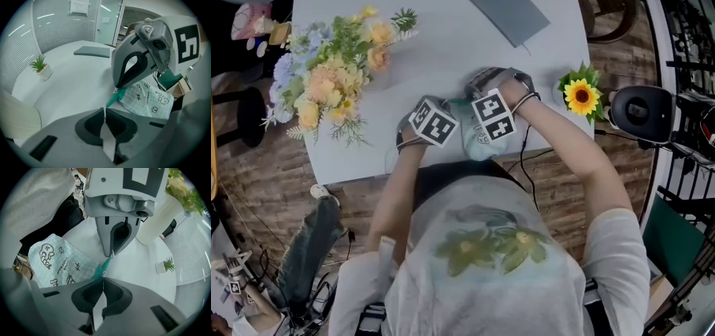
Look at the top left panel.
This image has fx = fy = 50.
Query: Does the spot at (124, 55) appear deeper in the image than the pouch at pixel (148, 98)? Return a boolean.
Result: false
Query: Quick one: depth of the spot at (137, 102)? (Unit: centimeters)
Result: 10.2
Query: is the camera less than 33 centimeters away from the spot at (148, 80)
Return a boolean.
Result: true
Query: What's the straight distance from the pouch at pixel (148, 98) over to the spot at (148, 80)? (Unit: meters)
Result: 0.128
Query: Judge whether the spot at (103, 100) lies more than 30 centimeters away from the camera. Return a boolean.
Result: false
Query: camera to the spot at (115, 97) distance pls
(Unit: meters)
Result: 0.113
